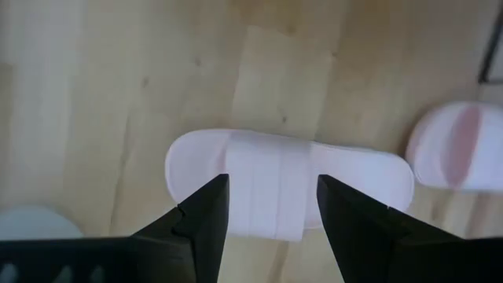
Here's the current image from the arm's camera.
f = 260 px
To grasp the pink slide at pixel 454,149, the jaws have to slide right.
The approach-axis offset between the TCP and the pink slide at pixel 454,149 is one hundred fifty-two millimetres.
